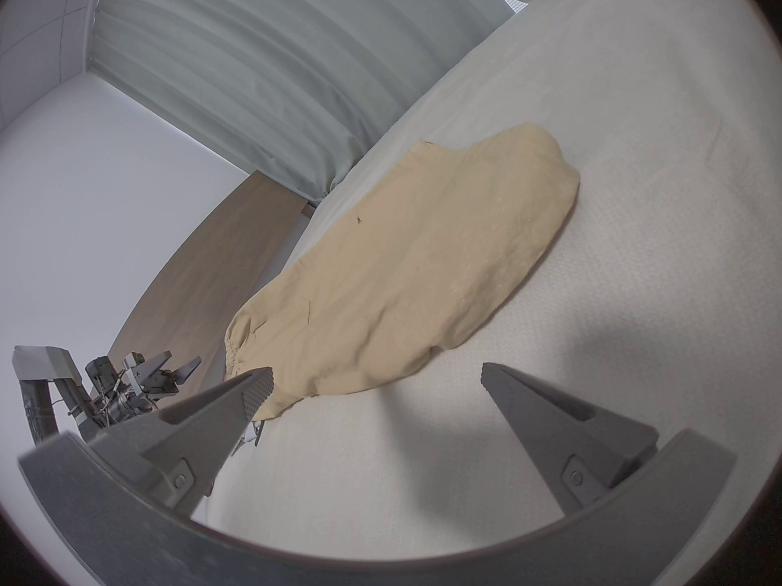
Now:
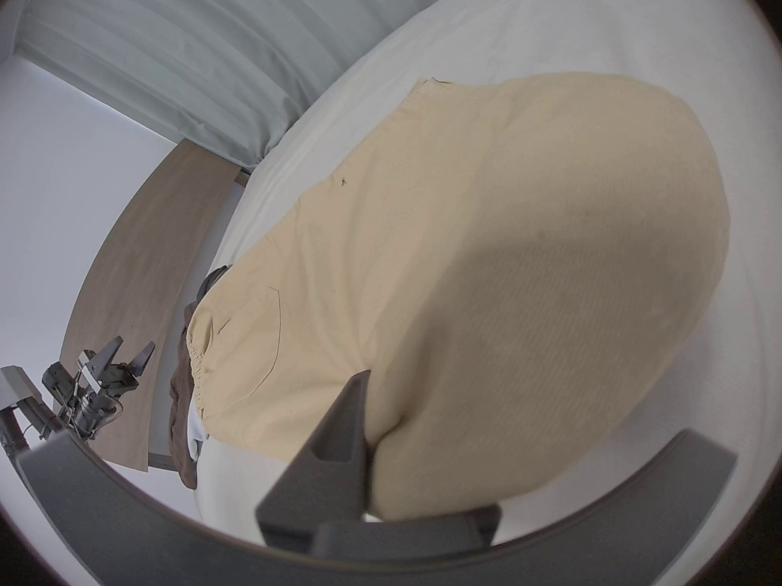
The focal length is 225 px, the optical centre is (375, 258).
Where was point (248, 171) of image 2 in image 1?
[314, 205]
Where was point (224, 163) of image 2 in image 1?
[292, 196]
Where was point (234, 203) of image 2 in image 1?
[299, 233]
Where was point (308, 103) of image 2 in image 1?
[371, 143]
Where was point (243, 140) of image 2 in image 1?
[310, 175]
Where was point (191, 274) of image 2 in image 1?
[251, 295]
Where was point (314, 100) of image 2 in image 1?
[377, 139]
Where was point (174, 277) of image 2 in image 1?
[235, 296]
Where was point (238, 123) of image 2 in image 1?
[306, 159]
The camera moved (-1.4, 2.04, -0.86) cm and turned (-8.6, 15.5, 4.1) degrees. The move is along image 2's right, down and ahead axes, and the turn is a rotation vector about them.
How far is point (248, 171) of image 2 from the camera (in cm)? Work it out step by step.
In image 1: (314, 205)
Lens distortion: too large to triangulate
Depth by eye ≈ 117.6 cm
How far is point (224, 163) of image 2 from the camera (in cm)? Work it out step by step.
In image 1: (292, 196)
Lens distortion: too large to triangulate
Depth by eye ≈ 107.8 cm
